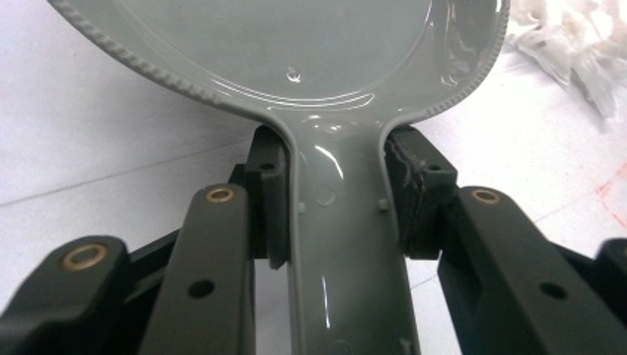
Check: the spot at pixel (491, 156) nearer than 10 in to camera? Yes.
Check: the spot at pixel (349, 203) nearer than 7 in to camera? Yes.
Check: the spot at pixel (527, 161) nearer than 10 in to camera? Yes.
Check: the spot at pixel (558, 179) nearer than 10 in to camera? Yes.
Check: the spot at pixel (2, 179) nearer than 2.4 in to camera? No.
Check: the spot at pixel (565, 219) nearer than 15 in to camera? Yes.
